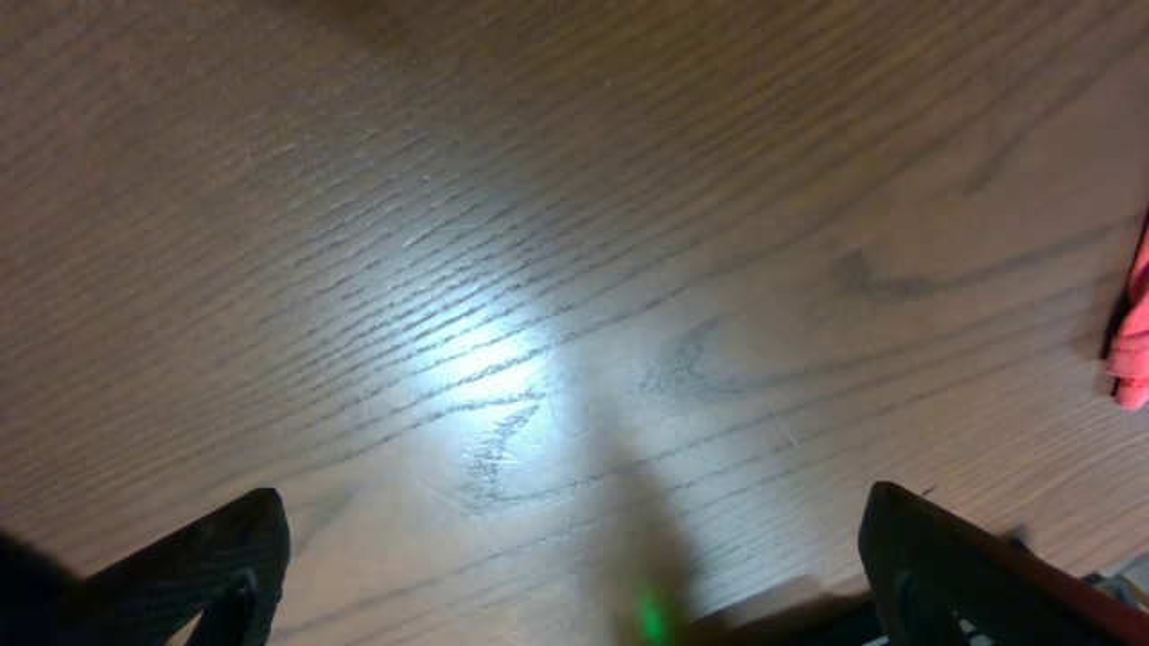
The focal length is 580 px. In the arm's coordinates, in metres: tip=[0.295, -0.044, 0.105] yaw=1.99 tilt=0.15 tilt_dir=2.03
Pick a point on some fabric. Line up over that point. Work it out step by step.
Fabric: at (1126, 366)
Going straight down, the gripper lands at: (519, 282)
Offset right in the picture ≈ 0.255 m
Offset up in the picture ≈ -0.046 m
Picture right, in the arm's axes = (cos(yaw), sin(yaw)) = (cos(1.99), sin(1.99)) = (-0.407, 0.913)
Picture up, in the arm's axes = (-sin(yaw), cos(yaw)) = (-0.913, -0.407)
Move = offset right * picture right + offset up * picture up = 0.255 * (-0.407, 0.913) + (-0.046) * (-0.913, -0.407) = (-0.062, 0.252) m
Goal = tip + move = (0.295, -0.044) + (-0.062, 0.252) = (0.233, 0.208) m
Length of the move = sqrt((-0.062)^2 + 0.252^2) = 0.260 m
Lined up before moving (within 0.02 m)? 0.260 >= 0.02, so no
